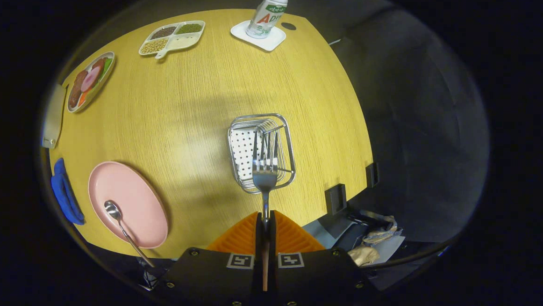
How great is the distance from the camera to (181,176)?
235 millimetres

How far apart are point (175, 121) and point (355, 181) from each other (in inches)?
18.90

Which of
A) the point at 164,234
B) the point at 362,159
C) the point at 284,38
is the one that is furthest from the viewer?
the point at 362,159

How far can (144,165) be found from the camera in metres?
0.208

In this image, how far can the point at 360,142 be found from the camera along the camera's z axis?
1.257ft

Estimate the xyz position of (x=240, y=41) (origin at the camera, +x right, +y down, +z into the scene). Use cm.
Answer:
(-7.1, -30.0, 25.0)

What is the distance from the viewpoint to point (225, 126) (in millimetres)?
263

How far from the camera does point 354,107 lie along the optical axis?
0.367 m

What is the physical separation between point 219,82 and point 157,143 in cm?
18.1

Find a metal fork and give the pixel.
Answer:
[265,176]

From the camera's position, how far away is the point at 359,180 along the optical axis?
396 millimetres

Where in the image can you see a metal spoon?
(121, 227)

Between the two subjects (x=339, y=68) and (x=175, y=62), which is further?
(x=339, y=68)

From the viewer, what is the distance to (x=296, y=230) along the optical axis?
10.7 centimetres

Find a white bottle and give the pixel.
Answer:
[268,14]

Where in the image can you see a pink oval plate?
(138, 199)

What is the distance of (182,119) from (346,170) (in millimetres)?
406

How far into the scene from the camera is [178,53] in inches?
8.17

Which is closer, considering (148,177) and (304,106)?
(148,177)

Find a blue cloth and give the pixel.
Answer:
(65,192)

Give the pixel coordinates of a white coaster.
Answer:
(264,43)

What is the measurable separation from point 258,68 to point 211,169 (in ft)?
0.835

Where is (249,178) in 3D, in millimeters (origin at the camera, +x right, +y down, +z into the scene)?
(-38, 49, 252)
